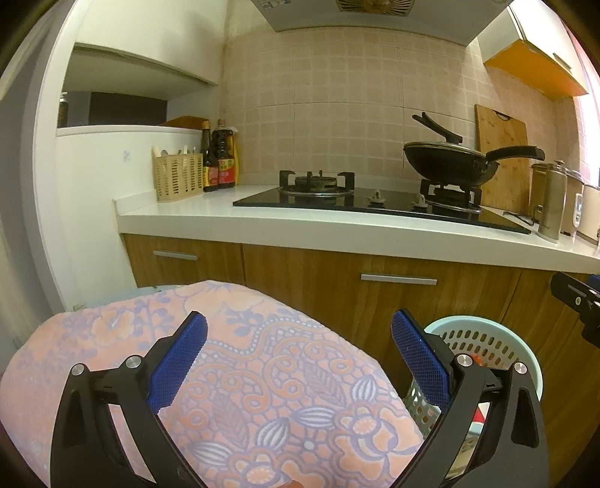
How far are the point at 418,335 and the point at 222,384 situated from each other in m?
0.203

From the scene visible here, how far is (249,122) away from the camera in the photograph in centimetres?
88.9

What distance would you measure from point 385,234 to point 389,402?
0.823 feet

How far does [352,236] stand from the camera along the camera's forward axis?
1.195 feet

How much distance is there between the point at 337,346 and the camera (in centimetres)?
25.2

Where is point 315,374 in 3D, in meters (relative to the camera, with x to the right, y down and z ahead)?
(0.016, 0.132, 0.215)

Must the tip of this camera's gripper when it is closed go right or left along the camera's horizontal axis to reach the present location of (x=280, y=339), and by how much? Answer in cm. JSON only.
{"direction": "left", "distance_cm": 2.4}

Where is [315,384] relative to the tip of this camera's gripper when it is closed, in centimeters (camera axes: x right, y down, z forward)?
(1.6, 10.2, 7.1)

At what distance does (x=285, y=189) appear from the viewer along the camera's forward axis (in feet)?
2.149

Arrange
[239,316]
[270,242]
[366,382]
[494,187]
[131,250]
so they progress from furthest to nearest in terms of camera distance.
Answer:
[494,187] > [131,250] > [270,242] > [239,316] > [366,382]

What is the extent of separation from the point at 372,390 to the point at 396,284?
23.7 cm

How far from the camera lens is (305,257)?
1.343ft

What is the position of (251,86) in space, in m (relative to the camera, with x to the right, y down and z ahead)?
(-0.216, -0.713, 0.825)

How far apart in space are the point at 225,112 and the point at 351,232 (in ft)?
2.967

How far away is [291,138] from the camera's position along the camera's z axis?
88.0cm

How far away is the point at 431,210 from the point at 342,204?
20.4cm

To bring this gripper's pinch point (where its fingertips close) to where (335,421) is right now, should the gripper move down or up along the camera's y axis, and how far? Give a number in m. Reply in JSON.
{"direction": "down", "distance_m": 0.120}

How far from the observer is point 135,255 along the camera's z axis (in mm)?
524

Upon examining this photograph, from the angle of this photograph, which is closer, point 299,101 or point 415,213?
point 415,213

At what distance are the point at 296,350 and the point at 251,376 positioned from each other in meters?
0.061

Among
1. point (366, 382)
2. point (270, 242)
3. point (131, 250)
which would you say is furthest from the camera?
point (131, 250)

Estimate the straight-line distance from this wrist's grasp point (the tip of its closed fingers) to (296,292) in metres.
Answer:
0.317

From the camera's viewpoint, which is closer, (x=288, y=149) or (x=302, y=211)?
(x=302, y=211)

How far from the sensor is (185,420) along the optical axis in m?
0.148

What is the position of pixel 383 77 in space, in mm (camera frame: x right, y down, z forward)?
(335, -687, 699)

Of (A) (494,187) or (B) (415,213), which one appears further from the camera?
(A) (494,187)

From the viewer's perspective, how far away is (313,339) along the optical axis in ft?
0.862
